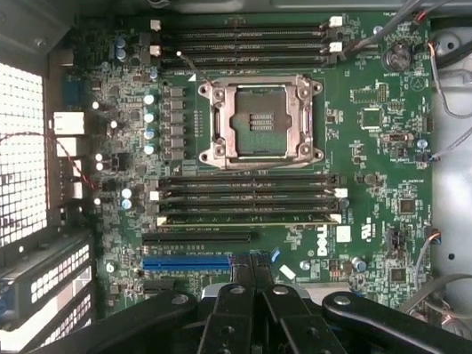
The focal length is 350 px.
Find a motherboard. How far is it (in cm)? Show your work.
Pixel: (243, 136)
Opposite edges: (85, 165), (429, 156)
Size in pixels = √((429 - 85)² + (165 - 156)²) = 344 px
Physical size ≈ 28.5 cm
Distance = focal length · physical size / size in pixels = 350 · 28.5 / 344 = 29.0 cm
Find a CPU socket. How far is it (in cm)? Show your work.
Pixel: (260, 114)
Opposite edges: (211, 123), (312, 122)
Size in pixels = √((312 - 211)² + (123 - 122)²) = 101 px
Physical size ≈ 8.4 cm
Distance = focal length · physical size / size in pixels = 350 · 8.4 / 101 = 29.1 cm
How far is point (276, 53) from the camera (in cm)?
28.9
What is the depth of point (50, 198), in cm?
26.5
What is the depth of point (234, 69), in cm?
29.4
